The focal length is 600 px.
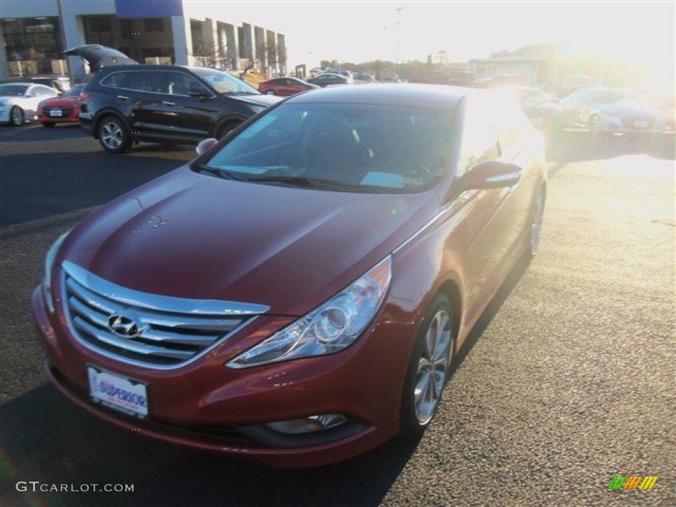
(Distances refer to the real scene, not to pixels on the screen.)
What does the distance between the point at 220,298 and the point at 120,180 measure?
7596mm

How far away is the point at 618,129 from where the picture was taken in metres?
16.3

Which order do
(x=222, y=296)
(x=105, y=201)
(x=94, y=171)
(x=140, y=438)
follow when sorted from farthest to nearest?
(x=94, y=171) > (x=105, y=201) > (x=140, y=438) > (x=222, y=296)

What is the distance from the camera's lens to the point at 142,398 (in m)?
2.31

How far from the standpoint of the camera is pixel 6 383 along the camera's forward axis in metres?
3.29

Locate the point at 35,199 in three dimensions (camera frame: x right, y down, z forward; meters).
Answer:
(-3.97, -0.72, 7.88)

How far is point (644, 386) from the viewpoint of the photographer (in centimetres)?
336

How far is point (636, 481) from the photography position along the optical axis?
259 centimetres

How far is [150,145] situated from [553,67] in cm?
5474

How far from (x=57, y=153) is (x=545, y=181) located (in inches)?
404

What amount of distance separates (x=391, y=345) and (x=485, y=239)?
142 cm

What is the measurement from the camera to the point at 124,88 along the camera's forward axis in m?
11.8

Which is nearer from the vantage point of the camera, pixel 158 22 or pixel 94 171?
pixel 94 171

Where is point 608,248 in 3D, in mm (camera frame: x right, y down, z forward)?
(2685, -49, 5945)

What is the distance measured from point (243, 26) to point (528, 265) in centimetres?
5444

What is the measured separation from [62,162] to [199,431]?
10.2 meters

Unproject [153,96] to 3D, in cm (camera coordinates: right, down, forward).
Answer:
(-356, -303, 1159)

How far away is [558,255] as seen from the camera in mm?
5742

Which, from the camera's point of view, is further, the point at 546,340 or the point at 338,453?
the point at 546,340

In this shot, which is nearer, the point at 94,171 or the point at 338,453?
the point at 338,453

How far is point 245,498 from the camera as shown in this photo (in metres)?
2.47

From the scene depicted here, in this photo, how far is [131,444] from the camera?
2.79 metres

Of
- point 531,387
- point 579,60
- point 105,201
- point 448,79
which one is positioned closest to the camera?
point 531,387
